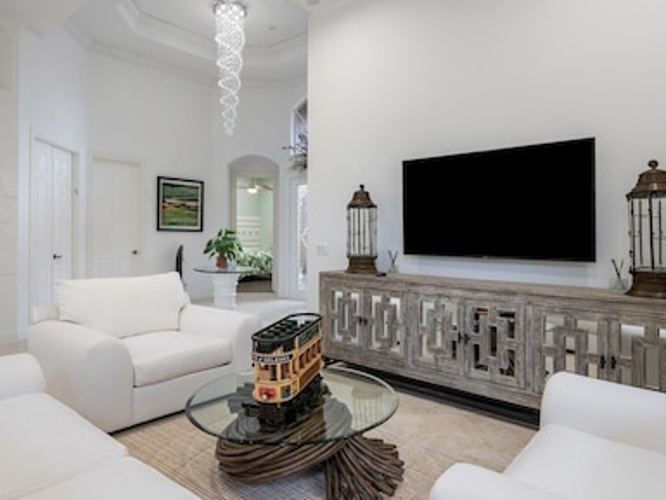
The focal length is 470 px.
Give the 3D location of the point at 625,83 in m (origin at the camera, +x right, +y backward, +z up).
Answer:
(1.74, -2.98, 0.99)

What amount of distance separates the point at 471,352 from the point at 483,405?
1.33 feet

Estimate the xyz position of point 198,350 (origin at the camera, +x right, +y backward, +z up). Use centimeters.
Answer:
(-82, -275, -60)

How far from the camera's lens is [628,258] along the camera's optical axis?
2.96m

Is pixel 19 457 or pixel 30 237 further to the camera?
pixel 30 237

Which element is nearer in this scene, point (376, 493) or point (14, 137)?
point (376, 493)

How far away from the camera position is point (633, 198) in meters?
2.71

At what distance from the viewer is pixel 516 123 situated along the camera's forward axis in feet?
11.1

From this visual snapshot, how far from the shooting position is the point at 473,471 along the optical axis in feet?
3.45

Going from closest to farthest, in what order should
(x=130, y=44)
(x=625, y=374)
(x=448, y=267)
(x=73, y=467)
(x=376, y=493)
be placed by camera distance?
(x=73, y=467), (x=376, y=493), (x=625, y=374), (x=448, y=267), (x=130, y=44)

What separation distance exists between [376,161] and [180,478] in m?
2.91

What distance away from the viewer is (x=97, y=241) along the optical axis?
6040 mm

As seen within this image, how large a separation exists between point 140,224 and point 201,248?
1047 millimetres

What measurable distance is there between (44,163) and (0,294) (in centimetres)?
153

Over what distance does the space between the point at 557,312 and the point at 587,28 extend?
71.4 inches

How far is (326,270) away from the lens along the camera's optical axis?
4.16 meters

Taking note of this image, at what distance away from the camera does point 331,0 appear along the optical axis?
431cm

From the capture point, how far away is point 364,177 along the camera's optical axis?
4157mm

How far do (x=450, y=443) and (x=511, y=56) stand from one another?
2610 mm

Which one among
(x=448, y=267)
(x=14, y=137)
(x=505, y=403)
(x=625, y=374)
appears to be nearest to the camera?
(x=625, y=374)

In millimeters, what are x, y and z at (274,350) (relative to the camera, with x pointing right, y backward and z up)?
(-227, -1754, -382)

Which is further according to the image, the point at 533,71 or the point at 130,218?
the point at 130,218

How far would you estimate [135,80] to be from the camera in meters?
6.34
